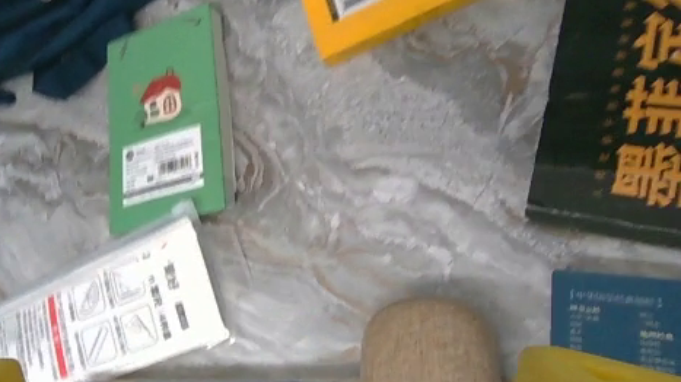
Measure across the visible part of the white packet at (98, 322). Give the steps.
Actual size ≈ 7.8 cm
Edge pixels: (72, 269), (123, 373)
Size in the image = √((123 - 72)² + (373 - 269)²) = 116 px
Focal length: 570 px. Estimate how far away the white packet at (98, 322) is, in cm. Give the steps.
Distance from the camera = focal length · actual size / size in the image = 570 · 7.8 / 116 = 38.3 cm
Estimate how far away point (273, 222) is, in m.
0.338
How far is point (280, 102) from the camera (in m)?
0.360
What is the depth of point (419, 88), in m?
0.318
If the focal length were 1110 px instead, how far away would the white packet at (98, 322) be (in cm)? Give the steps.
Distance from the camera = focal length · actual size / size in the image = 1110 · 7.8 / 116 = 74.6 cm
